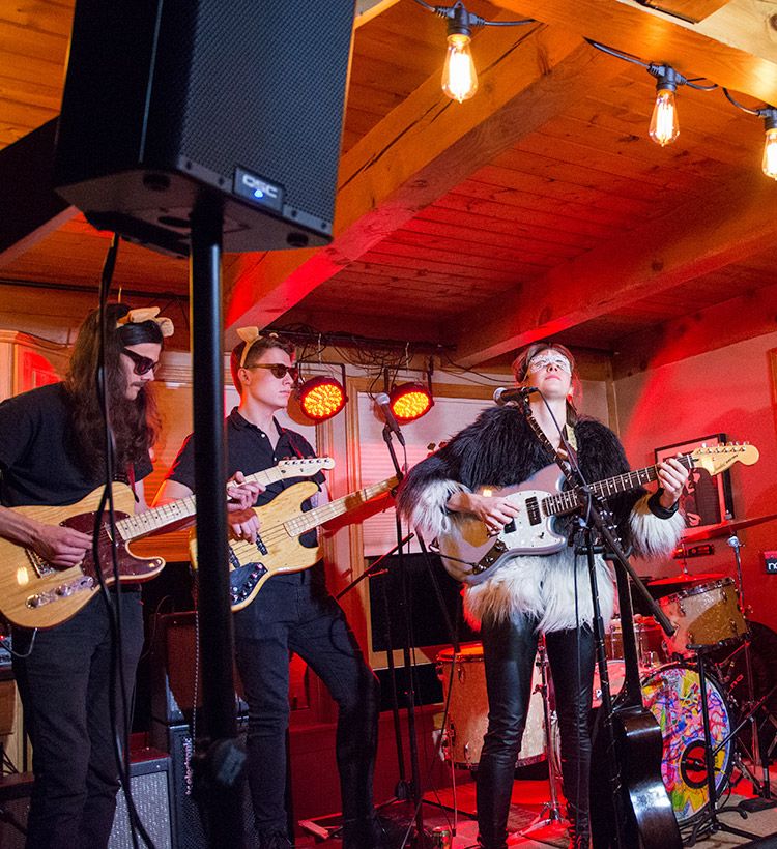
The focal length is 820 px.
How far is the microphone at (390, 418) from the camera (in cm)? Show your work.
Edge pixels: (384, 393), (405, 449)
True size across the line of sight ≈ 24.8 cm
Size in pixels = √((405 - 384)² + (449 - 393)²) = 60 px
Distance = focal length · true size / size in pixels = 820 · 24.8 / 60 = 338.9 cm
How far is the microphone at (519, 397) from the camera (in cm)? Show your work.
Edge pixels: (492, 396), (538, 394)
True size across the line of sight ≈ 16.2 cm
Size in pixels = √((538 - 492)² + (396 - 394)²) = 46 px
Distance = focal length · true size / size in pixels = 820 · 16.2 / 46 = 288.8 cm
